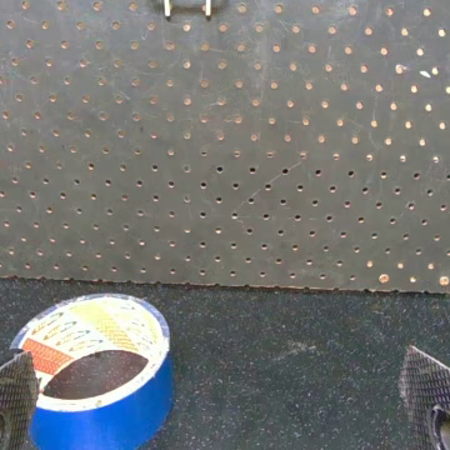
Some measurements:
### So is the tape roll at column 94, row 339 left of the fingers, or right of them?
left

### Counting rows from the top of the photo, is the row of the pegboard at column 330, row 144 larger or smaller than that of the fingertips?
Smaller

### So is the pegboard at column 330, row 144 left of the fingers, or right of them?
right

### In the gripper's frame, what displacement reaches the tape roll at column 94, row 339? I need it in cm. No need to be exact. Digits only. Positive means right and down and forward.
[-9, 13, 14]

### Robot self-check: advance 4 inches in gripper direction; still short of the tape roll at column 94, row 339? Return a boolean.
True

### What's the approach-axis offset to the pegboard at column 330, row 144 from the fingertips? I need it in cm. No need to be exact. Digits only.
24

